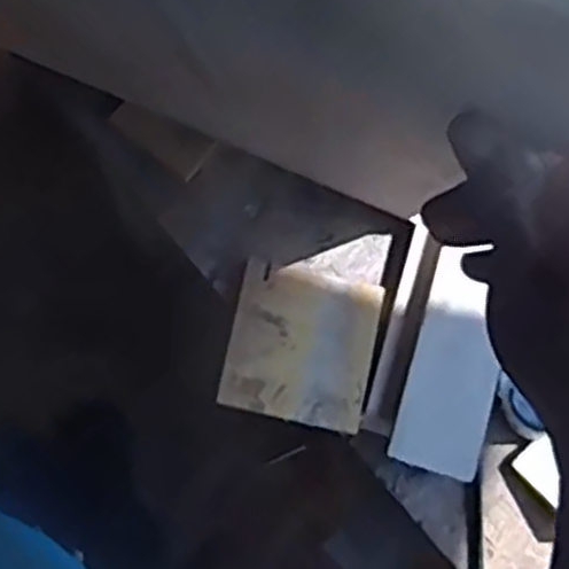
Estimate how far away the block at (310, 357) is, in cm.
74.3
